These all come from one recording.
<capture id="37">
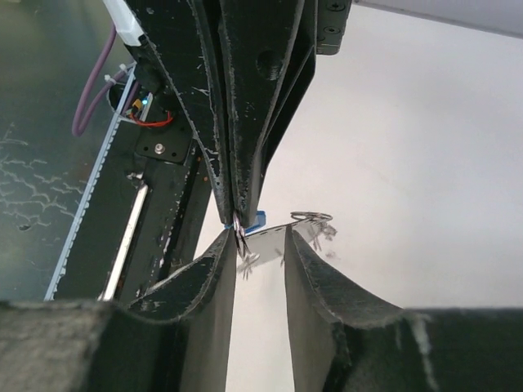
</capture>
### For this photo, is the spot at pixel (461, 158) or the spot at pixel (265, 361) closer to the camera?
The spot at pixel (265, 361)

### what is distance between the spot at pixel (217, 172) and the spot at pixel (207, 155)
0.3 inches

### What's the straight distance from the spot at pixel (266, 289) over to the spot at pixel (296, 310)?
14.0 inches

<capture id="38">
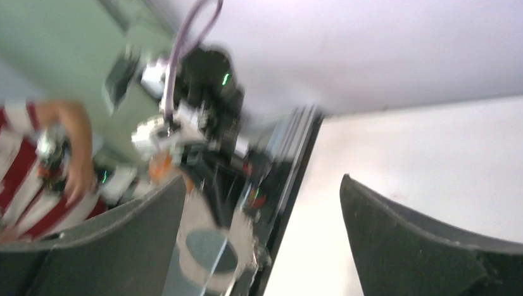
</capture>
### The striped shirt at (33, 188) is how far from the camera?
37.6 inches

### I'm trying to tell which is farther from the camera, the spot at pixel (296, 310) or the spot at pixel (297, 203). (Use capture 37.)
The spot at pixel (297, 203)

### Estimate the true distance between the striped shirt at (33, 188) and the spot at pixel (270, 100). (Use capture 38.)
34.8 inches

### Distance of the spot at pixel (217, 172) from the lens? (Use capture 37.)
5.3 inches

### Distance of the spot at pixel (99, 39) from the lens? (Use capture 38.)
49.4 inches

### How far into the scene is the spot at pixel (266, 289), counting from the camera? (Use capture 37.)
17.6 inches

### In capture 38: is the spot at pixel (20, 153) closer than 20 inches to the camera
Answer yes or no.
No

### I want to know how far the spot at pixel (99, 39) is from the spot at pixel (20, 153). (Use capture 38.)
23.9 inches

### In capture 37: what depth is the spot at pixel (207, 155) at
5.0 inches

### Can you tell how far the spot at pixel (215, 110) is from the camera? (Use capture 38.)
14.8 inches

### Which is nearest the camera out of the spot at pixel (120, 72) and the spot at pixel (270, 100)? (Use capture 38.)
The spot at pixel (120, 72)

